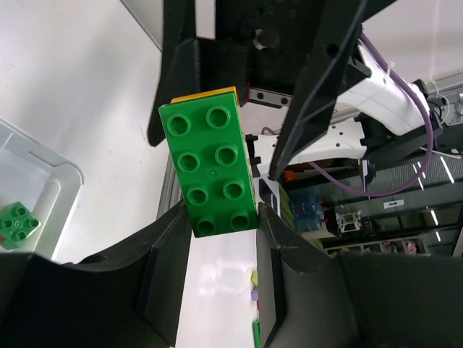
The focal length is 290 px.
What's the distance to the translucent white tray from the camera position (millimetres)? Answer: About 310mm from the camera.
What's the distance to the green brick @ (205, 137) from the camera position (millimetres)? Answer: About 118mm from the camera.
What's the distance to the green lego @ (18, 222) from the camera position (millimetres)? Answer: About 264mm from the camera.
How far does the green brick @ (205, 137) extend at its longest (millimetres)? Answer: About 61mm, I think.
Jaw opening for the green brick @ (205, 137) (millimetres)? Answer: I'd say 31mm.
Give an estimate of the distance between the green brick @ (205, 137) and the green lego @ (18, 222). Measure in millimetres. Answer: ~247mm
